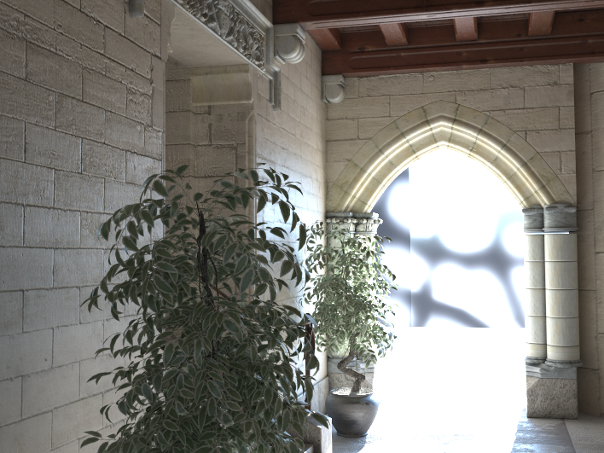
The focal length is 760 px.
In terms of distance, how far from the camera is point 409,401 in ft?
22.9

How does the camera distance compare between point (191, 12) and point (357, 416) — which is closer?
point (191, 12)

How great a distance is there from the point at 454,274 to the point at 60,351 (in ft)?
20.1

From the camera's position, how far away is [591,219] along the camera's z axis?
20.7 feet

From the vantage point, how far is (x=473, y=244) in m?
8.21

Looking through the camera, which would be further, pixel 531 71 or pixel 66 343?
pixel 531 71

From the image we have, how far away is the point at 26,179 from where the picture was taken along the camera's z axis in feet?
8.12

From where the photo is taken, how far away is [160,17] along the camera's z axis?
3.47 meters

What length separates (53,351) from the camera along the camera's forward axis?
2601mm

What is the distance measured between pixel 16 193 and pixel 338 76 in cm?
450

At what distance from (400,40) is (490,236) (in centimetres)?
277

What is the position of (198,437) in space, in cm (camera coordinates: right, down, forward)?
(-31, 63, 226)

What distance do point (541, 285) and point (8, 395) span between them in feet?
16.2

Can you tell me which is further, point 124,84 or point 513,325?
point 513,325

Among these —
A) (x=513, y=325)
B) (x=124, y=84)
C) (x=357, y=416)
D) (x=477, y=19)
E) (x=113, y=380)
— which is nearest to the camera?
(x=113, y=380)

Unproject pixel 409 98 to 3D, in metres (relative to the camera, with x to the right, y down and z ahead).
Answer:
(0.94, -1.12, 6.57)

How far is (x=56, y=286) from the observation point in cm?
263

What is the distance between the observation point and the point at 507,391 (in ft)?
24.4

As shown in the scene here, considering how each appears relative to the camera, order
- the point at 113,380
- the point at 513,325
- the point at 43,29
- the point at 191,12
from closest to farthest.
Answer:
the point at 113,380
the point at 43,29
the point at 191,12
the point at 513,325

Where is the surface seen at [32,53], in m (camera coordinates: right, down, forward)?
(-0.89, -0.57, 2.52)

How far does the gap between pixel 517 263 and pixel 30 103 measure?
21.3 feet

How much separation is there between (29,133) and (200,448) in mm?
1164

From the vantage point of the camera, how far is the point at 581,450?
16.8 ft
